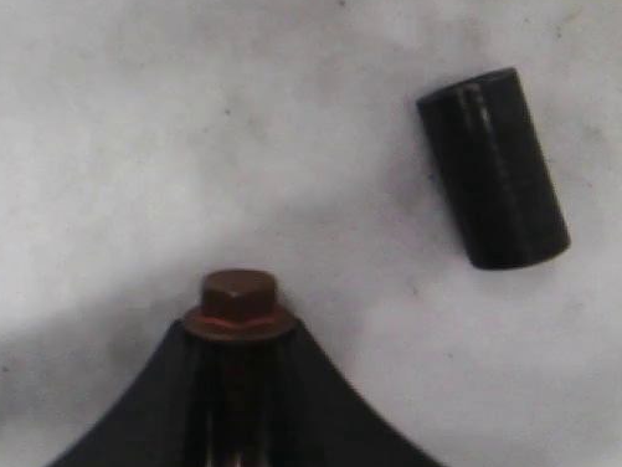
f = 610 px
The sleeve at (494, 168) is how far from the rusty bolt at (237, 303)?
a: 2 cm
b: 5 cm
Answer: b
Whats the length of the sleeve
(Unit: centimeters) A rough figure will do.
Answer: 3 cm
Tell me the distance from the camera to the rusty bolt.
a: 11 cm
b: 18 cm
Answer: a
